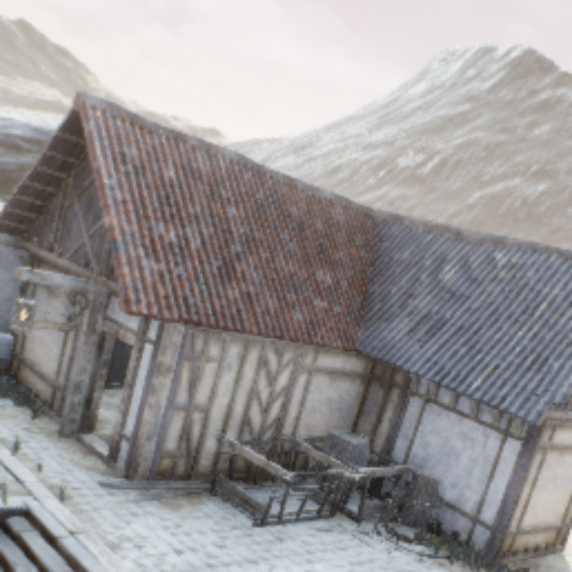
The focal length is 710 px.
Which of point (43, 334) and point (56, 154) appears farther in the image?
point (43, 334)

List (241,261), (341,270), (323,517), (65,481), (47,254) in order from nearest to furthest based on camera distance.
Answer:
(65,481), (323,517), (241,261), (47,254), (341,270)

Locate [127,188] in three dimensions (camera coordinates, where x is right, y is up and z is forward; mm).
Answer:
(-2625, 1534, 12765)

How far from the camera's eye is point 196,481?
12692 mm

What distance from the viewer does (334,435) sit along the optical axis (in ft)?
46.5

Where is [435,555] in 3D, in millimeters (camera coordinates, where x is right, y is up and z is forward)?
(2705, -4899, 12149)

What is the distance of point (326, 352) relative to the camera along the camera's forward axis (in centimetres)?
1431

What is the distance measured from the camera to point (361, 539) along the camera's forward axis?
39.4 feet

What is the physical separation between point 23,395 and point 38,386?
35 centimetres

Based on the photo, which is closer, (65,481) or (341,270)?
(65,481)

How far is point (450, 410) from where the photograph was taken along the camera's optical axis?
13.8 meters

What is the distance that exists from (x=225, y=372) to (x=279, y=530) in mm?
2967

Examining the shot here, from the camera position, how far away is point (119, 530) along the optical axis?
33.2 feet

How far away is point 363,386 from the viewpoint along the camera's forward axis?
15307 millimetres

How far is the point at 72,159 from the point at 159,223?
9.00 feet

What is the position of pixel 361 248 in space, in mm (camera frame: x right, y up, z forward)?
(1812, 784, 17062)

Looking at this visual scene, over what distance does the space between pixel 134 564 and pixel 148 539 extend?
0.83 meters

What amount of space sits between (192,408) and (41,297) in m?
4.97

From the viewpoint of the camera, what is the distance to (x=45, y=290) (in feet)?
50.5

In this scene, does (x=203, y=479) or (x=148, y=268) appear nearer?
(x=148, y=268)

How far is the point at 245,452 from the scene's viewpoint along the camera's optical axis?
39.7 feet

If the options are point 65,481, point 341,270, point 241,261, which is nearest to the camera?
point 65,481

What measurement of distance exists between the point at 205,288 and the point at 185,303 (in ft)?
2.24
